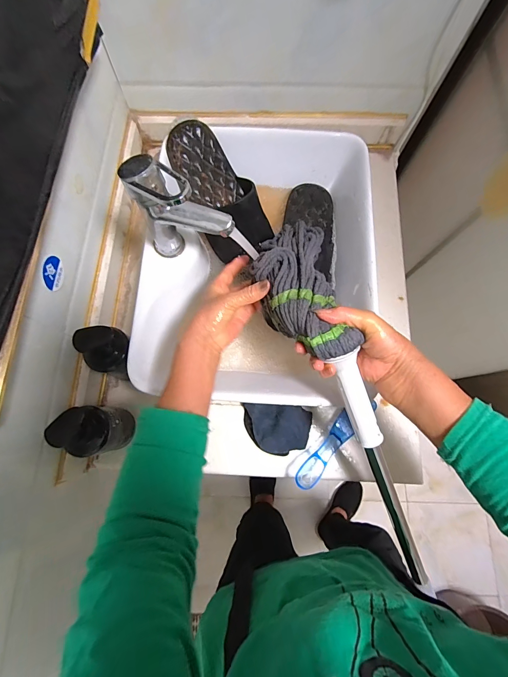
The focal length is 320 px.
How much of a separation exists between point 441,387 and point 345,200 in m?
0.386

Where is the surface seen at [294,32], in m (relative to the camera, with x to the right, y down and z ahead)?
(0.064, -0.488, 0.496)

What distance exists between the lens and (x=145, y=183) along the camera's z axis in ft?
1.111

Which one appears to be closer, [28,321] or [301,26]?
[28,321]

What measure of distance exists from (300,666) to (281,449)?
333mm

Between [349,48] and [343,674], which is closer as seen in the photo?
[343,674]

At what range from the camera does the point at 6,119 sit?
297 millimetres

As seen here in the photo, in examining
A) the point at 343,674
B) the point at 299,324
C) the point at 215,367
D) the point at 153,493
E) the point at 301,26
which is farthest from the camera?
the point at 301,26

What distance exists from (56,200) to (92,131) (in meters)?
0.169

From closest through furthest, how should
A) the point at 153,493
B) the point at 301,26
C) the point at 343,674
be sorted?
1. the point at 343,674
2. the point at 153,493
3. the point at 301,26

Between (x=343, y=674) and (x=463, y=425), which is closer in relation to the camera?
(x=343, y=674)

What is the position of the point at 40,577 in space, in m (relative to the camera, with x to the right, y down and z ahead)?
(-0.296, 0.330, 0.438)

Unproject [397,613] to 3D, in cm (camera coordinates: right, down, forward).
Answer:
(11.4, 22.0, 26.1)

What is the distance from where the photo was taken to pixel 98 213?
1.808 ft

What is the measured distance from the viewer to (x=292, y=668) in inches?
7.82

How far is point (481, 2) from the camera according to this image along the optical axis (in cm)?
47.0

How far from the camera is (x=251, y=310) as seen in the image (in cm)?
46.3

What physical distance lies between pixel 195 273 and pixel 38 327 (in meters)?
0.236

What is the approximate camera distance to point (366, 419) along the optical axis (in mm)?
403

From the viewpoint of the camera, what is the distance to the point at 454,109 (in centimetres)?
65.2

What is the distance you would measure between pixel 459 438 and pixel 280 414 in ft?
0.897

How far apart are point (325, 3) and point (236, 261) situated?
1.344 ft

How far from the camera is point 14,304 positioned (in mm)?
326
